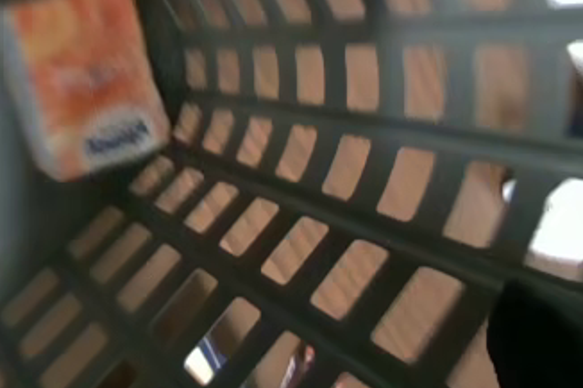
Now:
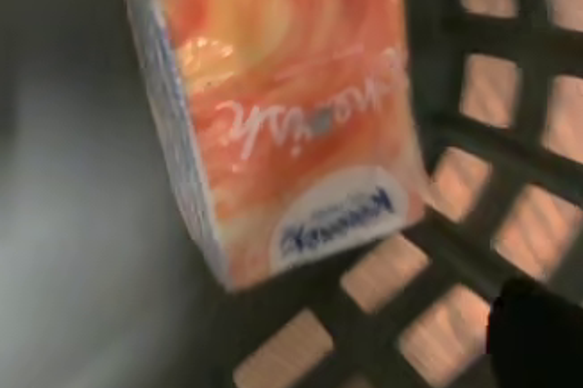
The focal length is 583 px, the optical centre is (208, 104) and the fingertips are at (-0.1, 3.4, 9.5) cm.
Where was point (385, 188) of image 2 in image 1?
[142, 119]
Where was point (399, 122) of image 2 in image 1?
[143, 81]
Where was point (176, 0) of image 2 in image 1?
[17, 16]
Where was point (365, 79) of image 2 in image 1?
[120, 56]
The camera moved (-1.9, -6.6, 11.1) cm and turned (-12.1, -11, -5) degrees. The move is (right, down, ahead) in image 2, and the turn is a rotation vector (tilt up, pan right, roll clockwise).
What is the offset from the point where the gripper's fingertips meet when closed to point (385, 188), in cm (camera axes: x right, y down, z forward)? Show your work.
Match in image 1: (142, 119)
Lens distortion: small
Corrected for the turn = (142, 119) rotated by (12.1, 11, 5) degrees = (259, -6)
Disparity in y = -6 - 188 = -194 px
Pixels from centre = -6 - 104 = -110 px
Depth = (focal length × move down - pixels from centre × move ahead) / disparity = (583 × (-6.6) - (-110) × 11.1) / (-194) = (-3847.8 - (-1221)) / (-194) = -2626.8 / (-194) = 13.5 cm
Right of the camera = (x - centre x) × depth / focal length = (385 - 208) × 13.5 / 583 = 4.1 cm
Down from the camera = (y - centre y) × depth / focal length = (188 - 104) × 13.5 / 583 = 1.9 cm
From the fingertips = (right, down, depth) - fingertips = (4.1, 1.9, 13.5) - (-0.1, 3.4, 9.5) = (4.2, -1.5, 4.0) cm
Between the fingers? no
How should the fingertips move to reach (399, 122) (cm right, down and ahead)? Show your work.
Match in image 1: (143, 81)
Lens distortion: small
Corrected for the turn = (143, 81) rotated by (12.1, 11, 5) degrees = (263, -46)
Disparity in y = -46 - 122 = -168 px
Pixels from centre = -46 - 104 = -150 px
Depth = (focal length × move down - pixels from centre × move ahead) / disparity = (583 × (-6.6) - (-150) × 11.1) / (-168) = (-3847.8 - (-1665)) / (-168) = -2182.8 / (-168) = 13.0 cm
Right of the camera = (x - centre x) × depth / focal length = (399 - 208) × 13.0 / 583 = 4.3 cm
Down from the camera = (y - centre y) × depth / focal length = (122 - 104) × 13.0 / 583 = 0.4 cm
From the fingertips = (right, down, depth) - fingertips = (4.3, 0.4, 13.0) - (-0.1, 3.4, 9.5) = (4.4, -3.0, 3.5) cm
Between the fingers? no
